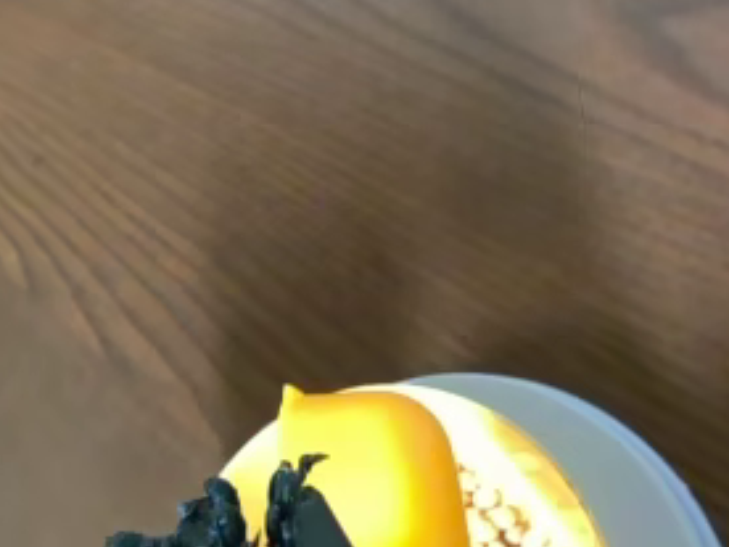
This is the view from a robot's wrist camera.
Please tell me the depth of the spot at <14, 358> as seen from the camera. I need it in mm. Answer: About 420 mm
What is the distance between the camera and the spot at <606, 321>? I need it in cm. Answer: About 32.2 cm
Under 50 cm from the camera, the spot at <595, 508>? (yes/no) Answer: Yes
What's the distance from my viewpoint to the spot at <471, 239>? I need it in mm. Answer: About 356 mm
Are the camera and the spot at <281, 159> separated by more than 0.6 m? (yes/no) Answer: No
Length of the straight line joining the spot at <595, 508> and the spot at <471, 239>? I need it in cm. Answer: About 13.1 cm
